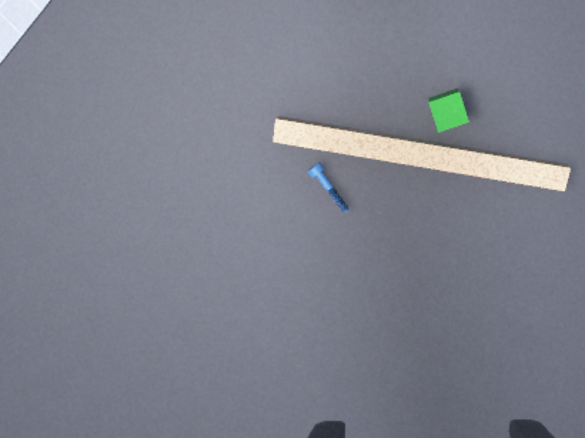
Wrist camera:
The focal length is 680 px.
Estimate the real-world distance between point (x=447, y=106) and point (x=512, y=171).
55 mm
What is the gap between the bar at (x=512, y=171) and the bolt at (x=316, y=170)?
9 mm
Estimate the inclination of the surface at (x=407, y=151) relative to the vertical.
90°
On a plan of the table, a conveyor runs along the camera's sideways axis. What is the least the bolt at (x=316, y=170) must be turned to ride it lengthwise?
52°
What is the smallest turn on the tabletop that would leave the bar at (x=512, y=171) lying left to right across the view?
7°
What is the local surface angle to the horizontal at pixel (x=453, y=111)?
0°
